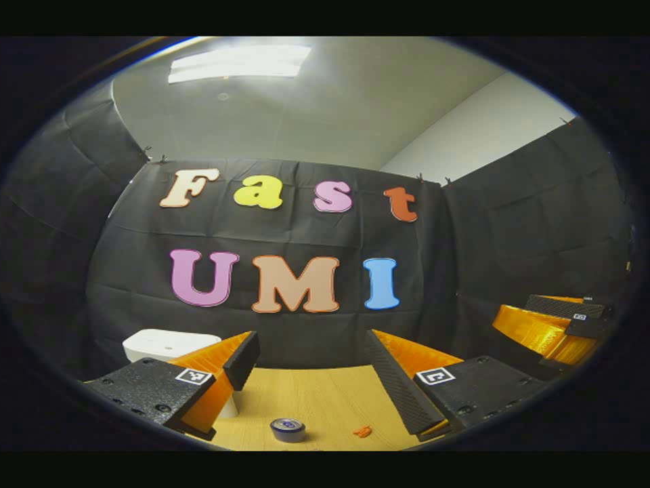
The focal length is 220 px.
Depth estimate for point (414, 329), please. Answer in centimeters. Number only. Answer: 81.0
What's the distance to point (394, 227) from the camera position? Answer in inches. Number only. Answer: 38.7
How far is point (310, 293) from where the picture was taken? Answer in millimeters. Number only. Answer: 805
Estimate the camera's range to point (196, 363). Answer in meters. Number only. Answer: 0.080
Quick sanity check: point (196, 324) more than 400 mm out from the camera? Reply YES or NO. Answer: YES
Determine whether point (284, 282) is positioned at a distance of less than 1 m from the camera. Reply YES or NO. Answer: YES
